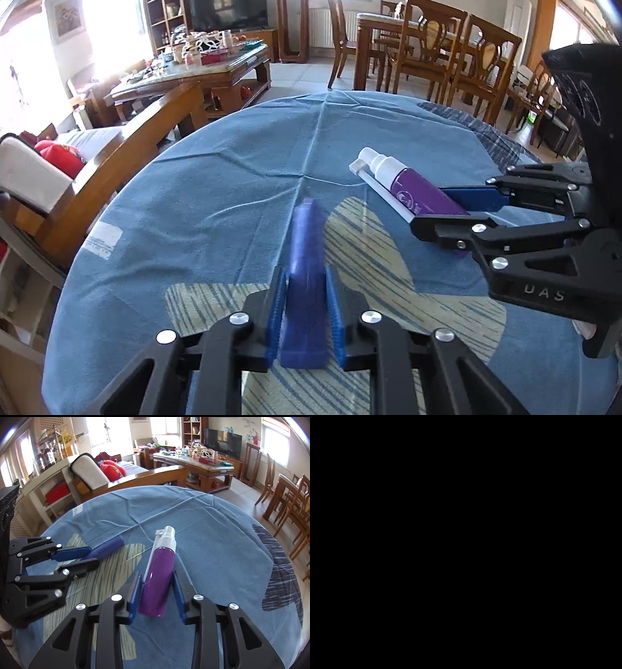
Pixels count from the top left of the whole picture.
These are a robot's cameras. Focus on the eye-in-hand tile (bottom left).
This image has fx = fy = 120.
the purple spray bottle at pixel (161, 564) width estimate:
1 in
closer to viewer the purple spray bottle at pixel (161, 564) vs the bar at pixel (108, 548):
the purple spray bottle
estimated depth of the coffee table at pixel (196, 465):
51 in
